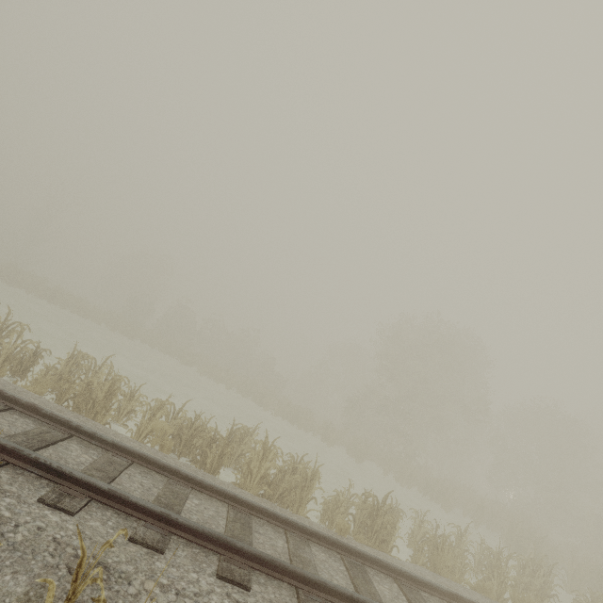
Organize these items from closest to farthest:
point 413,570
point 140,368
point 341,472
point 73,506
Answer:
1. point 73,506
2. point 413,570
3. point 341,472
4. point 140,368

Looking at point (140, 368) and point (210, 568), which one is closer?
point (210, 568)

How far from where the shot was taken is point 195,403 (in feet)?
62.9

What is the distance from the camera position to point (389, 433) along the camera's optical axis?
27859 millimetres

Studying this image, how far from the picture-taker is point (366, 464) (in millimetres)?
24250

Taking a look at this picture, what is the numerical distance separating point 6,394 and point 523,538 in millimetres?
23730

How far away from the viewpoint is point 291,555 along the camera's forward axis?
510 centimetres

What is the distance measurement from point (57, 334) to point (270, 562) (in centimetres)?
2218

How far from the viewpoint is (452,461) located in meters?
32.1

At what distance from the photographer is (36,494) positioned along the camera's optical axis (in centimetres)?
388

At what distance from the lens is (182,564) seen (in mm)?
3850

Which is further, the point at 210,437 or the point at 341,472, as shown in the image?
the point at 341,472

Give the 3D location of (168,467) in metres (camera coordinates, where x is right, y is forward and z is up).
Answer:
(-2.55, 5.77, -3.18)

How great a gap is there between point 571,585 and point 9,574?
21.7m

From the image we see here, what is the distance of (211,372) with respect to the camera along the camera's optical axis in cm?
2994

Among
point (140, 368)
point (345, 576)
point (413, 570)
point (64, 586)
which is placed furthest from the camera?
point (140, 368)

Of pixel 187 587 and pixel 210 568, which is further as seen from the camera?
pixel 210 568

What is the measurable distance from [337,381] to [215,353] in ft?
58.8

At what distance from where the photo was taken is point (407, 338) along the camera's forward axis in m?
28.3

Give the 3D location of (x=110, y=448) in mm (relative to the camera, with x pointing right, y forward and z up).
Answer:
(-3602, 5691, -2783)

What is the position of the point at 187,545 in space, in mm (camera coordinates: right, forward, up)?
(-1596, 4238, -3437)

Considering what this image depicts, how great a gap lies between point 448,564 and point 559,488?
2496cm
